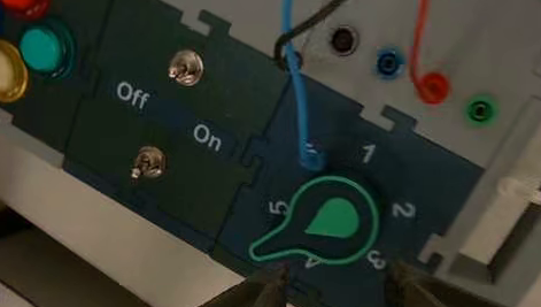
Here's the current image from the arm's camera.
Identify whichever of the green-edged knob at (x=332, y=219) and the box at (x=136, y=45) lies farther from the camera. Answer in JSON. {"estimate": "box"}
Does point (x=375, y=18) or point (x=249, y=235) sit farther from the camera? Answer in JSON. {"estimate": "point (x=249, y=235)"}
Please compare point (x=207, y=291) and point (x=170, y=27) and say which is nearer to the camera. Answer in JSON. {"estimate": "point (x=170, y=27)"}
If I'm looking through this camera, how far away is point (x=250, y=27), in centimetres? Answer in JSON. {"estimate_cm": 23.9}
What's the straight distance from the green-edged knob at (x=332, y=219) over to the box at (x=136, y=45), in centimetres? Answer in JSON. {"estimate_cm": 13.4}
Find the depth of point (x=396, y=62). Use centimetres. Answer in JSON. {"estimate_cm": 21.9}
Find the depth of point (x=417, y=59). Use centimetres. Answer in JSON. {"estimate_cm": 21.7}
